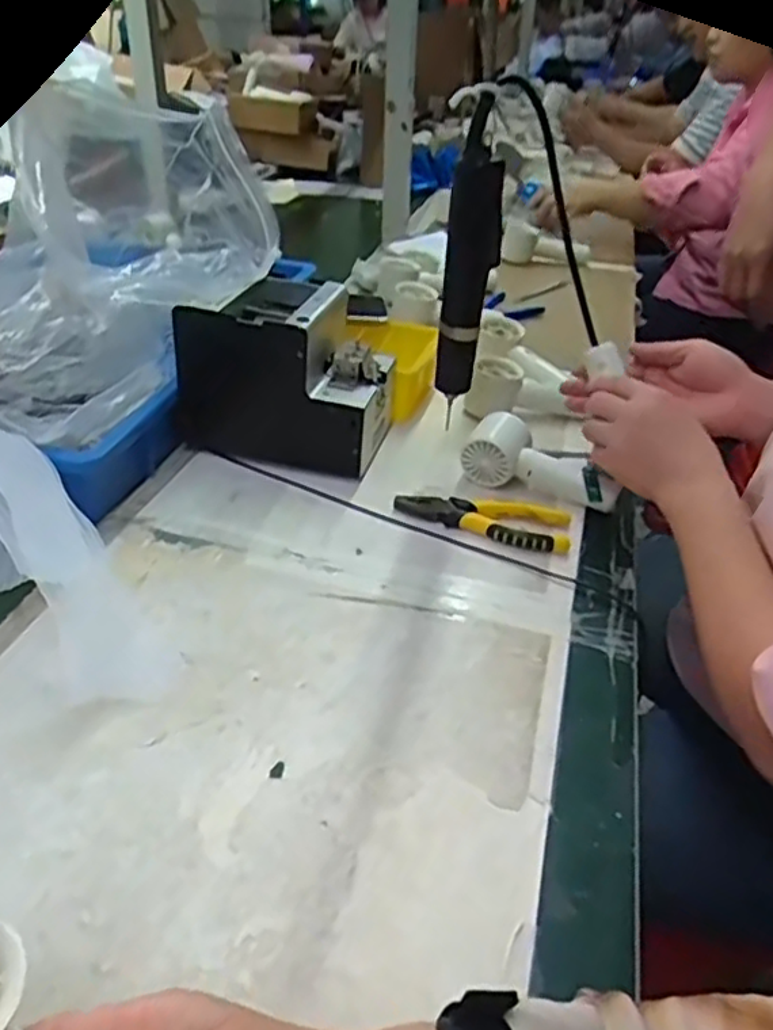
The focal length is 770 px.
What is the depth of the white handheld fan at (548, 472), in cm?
72.6
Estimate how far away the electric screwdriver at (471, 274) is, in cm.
62.4
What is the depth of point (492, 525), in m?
0.672
